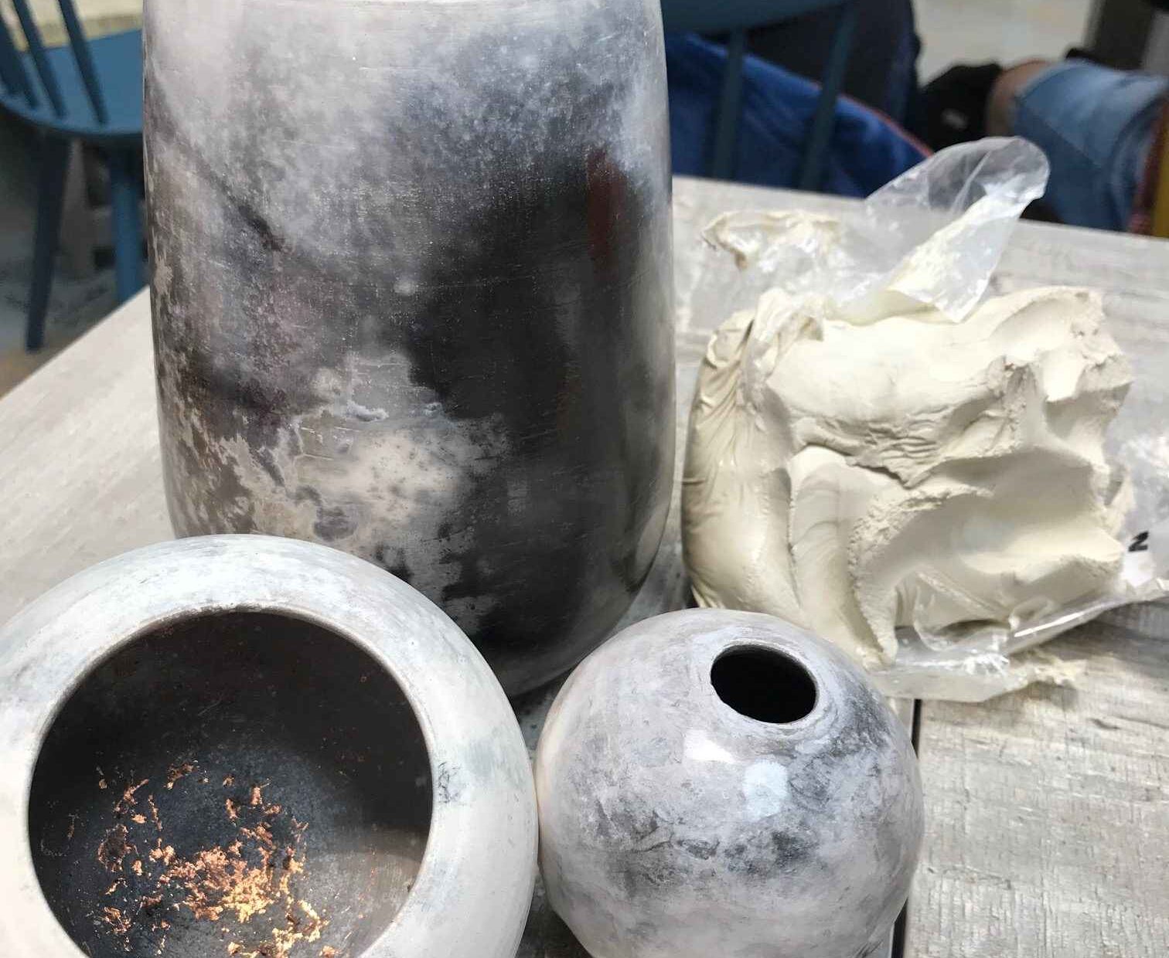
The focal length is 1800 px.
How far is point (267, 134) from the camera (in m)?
0.476
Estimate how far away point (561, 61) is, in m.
0.479
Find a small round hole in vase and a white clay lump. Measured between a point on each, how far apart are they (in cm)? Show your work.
Small round hole in vase: at (764, 684), depth ~ 51.4 cm
White clay lump: at (904, 467), depth ~ 58.5 cm
Difference across the image ~ 8.2 cm
Depth difference = 58.5 - 51.4 = 7.1 cm
Distance = sqrt(difference across the image**2 + depth difference**2) = sqrt(8.2**2 + 7.1**2) = 10.8 cm
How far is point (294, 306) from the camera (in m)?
0.490
